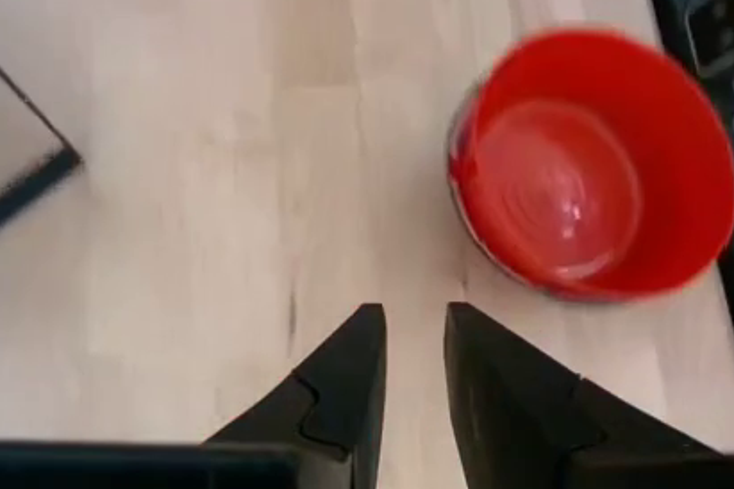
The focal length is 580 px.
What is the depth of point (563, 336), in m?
0.294
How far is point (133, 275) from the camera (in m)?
0.276
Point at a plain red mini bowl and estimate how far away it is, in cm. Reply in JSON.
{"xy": [595, 166], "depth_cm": 28.8}
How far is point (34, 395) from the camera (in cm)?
25.7
